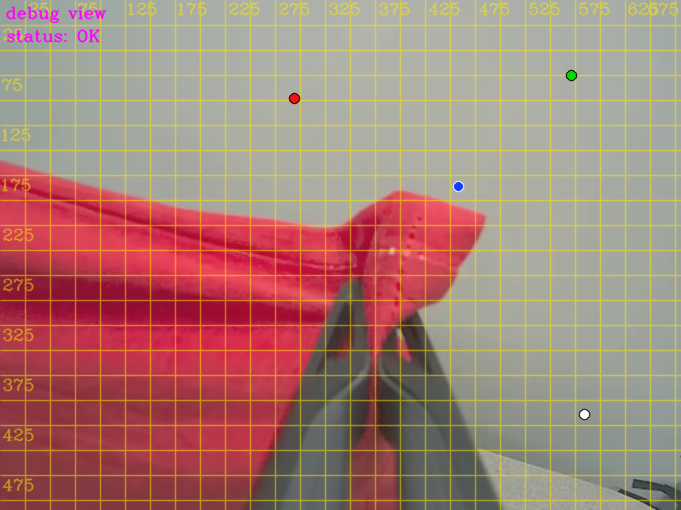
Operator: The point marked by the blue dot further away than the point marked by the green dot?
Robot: yes
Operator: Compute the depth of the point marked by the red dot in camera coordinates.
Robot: It's 0.548 m away.
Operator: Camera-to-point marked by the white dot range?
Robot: The camera is 0.649 m from the point marked by the white dot.
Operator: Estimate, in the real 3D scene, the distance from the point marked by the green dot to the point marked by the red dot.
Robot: 0.280 m or so.
